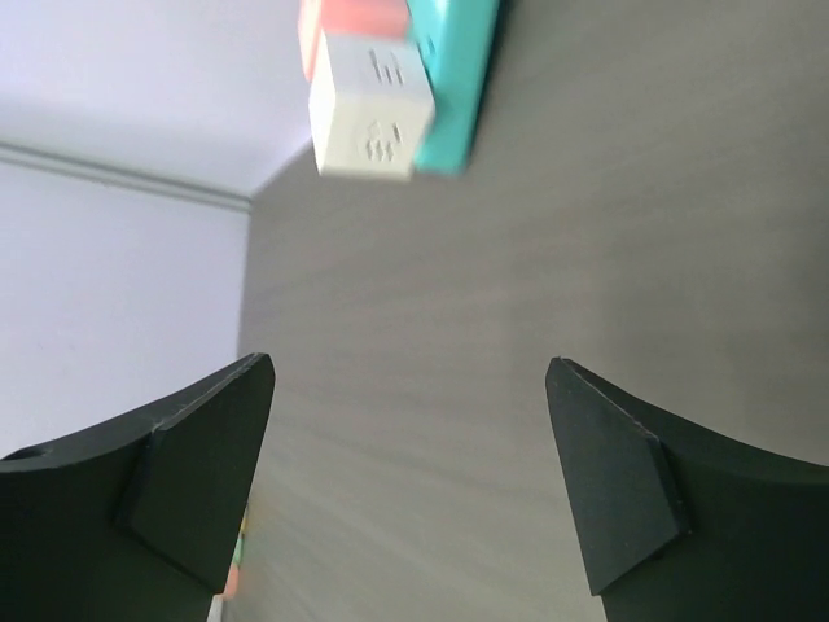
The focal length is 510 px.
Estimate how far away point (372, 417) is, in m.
0.384
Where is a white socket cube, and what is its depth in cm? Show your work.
Pixel: (372, 104)
Edges: (367, 175), (376, 38)
Apparent span = √((376 - 367)² + (175 - 38)²) = 137 px
True span ≈ 7.9 cm
Distance from the camera = focal length · true span / apparent span = 510 · 7.9 / 137 = 29.4 cm
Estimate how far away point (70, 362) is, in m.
0.683
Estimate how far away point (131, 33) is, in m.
0.405
